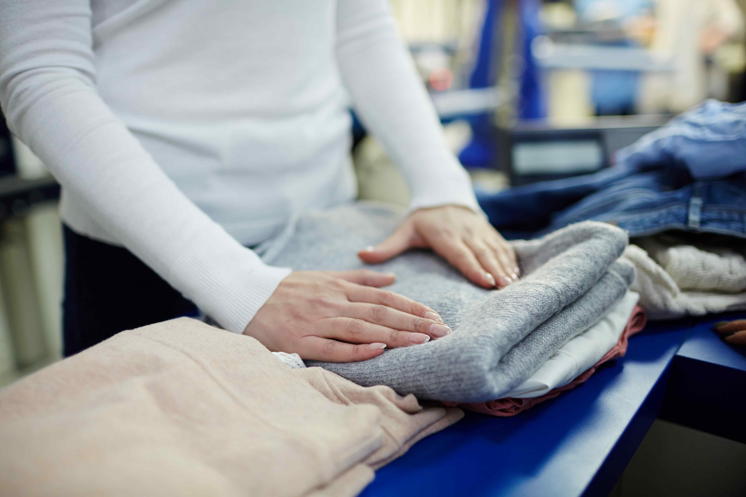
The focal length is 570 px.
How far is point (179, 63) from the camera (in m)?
0.664
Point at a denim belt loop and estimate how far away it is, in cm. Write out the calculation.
Pixel: (696, 205)
Opposite edges: (693, 227), (699, 181)
Size in pixels = √((699 - 693)² + (227 - 181)²) = 46 px
Real size ≈ 5.4 cm
Depth = focal length · real size / size in pixels = 570 · 5.4 / 46 = 66.9 cm
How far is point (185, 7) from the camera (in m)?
0.642
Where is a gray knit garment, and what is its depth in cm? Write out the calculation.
Pixel: (466, 308)
Opposite edges: (263, 257), (606, 311)
Size in pixels = √((606 - 263)² + (311 - 257)²) = 347 px
Real size ≈ 32.4 cm
Depth = focal length · real size / size in pixels = 570 · 32.4 / 347 = 53.2 cm
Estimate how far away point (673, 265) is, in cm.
63.7
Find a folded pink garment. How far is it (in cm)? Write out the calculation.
Pixel: (530, 402)
Opposite edges: (447, 405), (646, 322)
Size in pixels = √((646 - 447)² + (405 - 322)²) = 216 px
Real size ≈ 19.0 cm
Depth = focal length · real size / size in pixels = 570 · 19.0 / 216 = 50.1 cm
